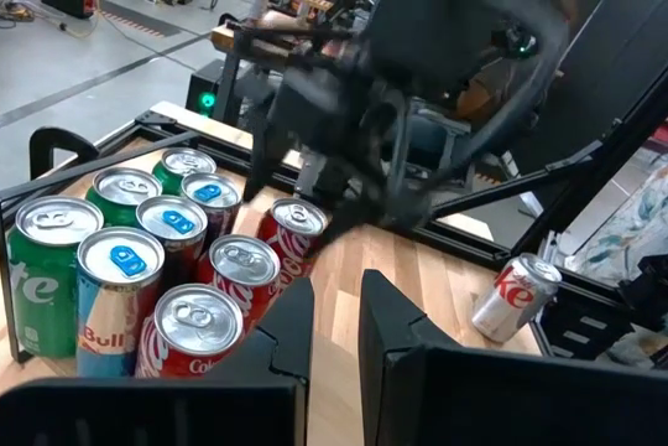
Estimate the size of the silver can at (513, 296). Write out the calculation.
True span ~ 12.7 cm
Edge pixels: (482, 331), (546, 262)
Span in pixels = sqrt((546 - 482)**2 + (331 - 262)**2) = 94 px
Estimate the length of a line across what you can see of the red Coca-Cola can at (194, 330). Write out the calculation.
True span ~ 6.1 cm
Edge pixels: (141, 330), (241, 330)
Span in pixels = 241 - 141 = 100 px
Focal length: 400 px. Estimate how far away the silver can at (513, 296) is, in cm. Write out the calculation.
Distance from the camera = focal length * true span / span in pixels = 400 * 12.7 / 94 = 54.0 cm
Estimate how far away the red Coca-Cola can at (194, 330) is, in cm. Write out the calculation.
Distance from the camera = focal length * true span / span in pixels = 400 * 6.1 / 100 = 24.4 cm
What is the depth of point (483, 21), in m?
0.20
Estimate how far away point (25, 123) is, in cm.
226.9
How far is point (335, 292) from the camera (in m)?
0.56
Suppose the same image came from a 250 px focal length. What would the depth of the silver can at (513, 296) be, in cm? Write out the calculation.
Distance from the camera = focal length * true span / span in pixels = 250 * 12.7 / 94 = 33.8 cm
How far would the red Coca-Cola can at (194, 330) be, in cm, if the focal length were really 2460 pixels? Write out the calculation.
Distance from the camera = focal length * true span / span in pixels = 2460 * 6.1 / 100 = 150.1 cm
